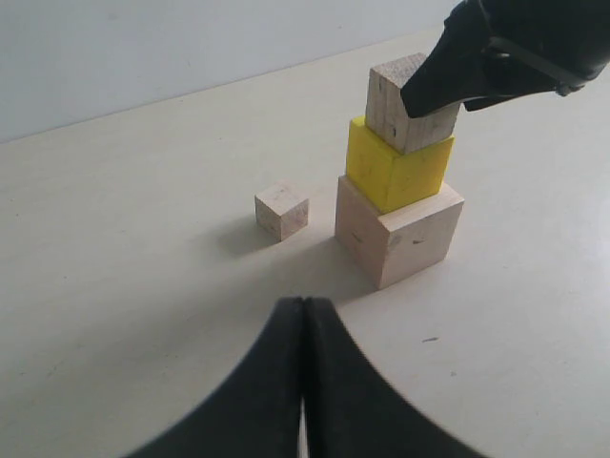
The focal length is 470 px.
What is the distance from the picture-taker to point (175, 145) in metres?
0.597

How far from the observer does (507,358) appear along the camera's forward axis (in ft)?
1.269

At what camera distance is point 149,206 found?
517 mm

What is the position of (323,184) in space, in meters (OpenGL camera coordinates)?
(0.024, 0.027, -0.542)

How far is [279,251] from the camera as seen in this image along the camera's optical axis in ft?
1.536

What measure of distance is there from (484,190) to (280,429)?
51.7 centimetres

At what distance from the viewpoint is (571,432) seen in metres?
0.345

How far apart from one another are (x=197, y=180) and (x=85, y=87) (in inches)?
8.34

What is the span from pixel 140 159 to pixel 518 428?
1.566ft

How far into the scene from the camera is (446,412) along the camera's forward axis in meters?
0.355

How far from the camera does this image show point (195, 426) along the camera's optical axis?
6.5 centimetres

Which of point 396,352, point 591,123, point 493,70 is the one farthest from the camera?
point 591,123

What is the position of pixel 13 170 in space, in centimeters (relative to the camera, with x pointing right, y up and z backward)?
(-34.3, 4.5, -56.2)

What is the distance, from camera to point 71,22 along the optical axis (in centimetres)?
55.8

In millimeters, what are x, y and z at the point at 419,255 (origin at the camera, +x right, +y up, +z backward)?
(106, -43, -429)

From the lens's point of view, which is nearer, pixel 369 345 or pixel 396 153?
pixel 396 153

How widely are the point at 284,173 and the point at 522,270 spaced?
10.79 inches

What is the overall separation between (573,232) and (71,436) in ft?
1.605

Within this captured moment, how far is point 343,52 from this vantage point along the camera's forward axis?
78.0 cm

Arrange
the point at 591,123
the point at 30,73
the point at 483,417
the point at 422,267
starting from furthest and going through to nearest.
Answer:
the point at 591,123
the point at 30,73
the point at 422,267
the point at 483,417

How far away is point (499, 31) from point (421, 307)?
25.0 centimetres

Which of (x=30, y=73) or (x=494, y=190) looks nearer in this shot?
(x=494, y=190)

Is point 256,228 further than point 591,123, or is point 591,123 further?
point 591,123
